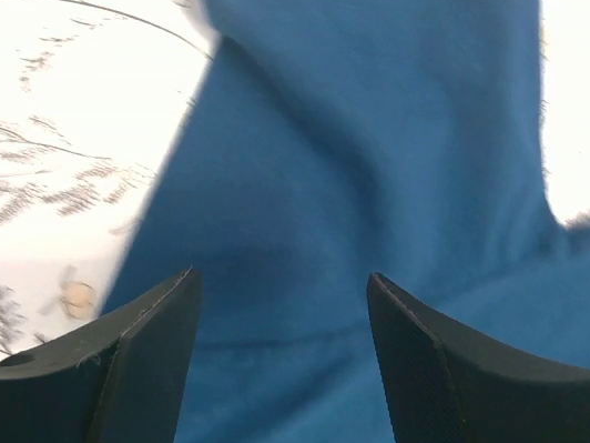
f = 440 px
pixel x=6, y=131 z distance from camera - 0.14 m
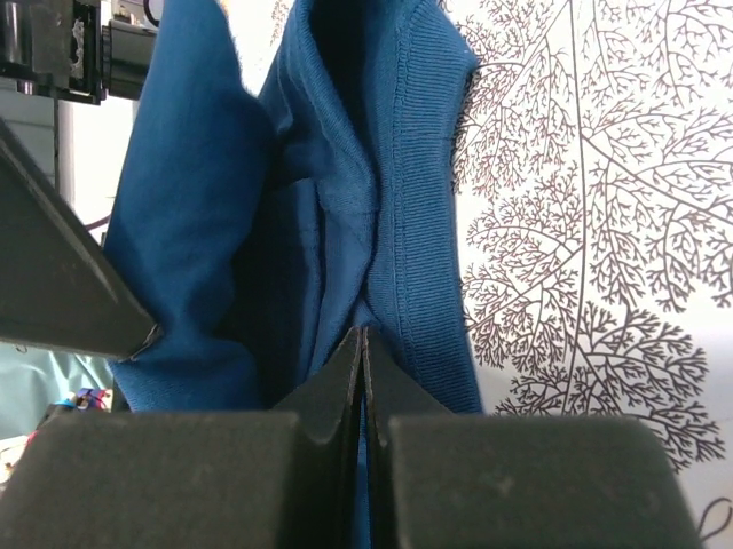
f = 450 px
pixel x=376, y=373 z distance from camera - 0.10 m
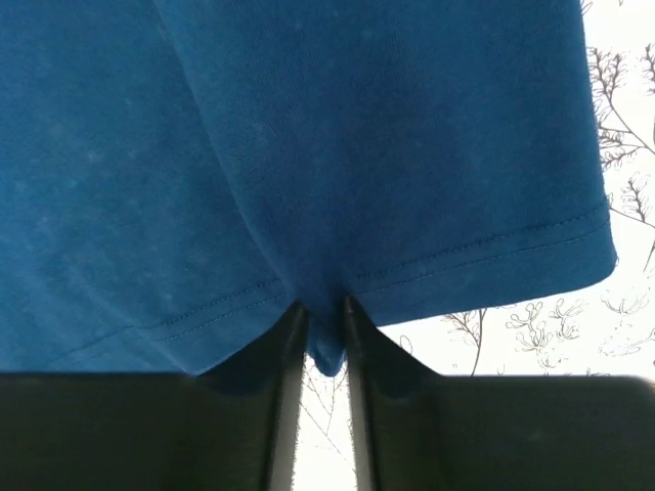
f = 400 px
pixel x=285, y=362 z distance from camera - 0.08 m
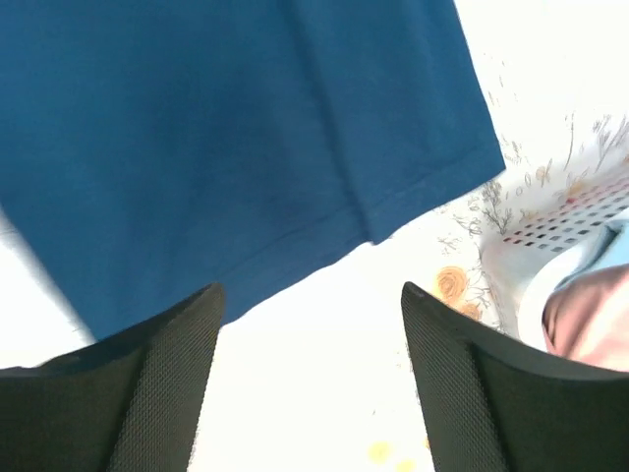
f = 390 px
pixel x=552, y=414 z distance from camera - 0.06 m
